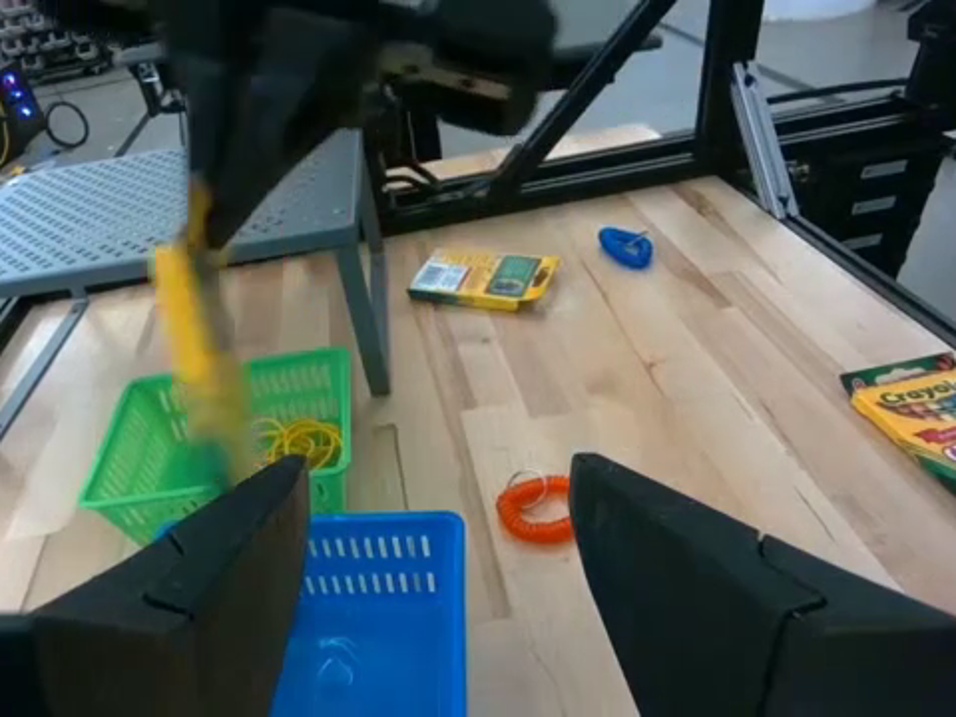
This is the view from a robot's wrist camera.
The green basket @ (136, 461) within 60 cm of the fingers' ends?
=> yes
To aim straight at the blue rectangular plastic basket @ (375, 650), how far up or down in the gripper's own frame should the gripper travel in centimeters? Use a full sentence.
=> In the eye-in-hand camera, the up/down gap between the gripper's aim and the blue rectangular plastic basket @ (375, 650) is 18.3 cm down.
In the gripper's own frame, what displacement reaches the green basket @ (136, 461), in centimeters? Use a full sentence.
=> The hand-frame displacement from the fingertips to the green basket @ (136, 461) is 16.7 cm left, 14.0 cm down and 26.3 cm forward.
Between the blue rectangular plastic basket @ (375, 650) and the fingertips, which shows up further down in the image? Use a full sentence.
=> The blue rectangular plastic basket @ (375, 650) is further down in the image.
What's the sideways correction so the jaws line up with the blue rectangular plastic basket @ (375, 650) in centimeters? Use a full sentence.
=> Compared with the fingertips, the blue rectangular plastic basket @ (375, 650) sits off to the side by 1.5 cm left.
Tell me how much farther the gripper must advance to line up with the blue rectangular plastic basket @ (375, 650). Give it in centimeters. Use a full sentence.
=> Projected onto the approach axis, the distance from the fingertips to the blue rectangular plastic basket @ (375, 650) comes to 15.1 cm.
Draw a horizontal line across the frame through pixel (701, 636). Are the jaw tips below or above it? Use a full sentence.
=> In the frame, the jaw tips are above pixel (701, 636).
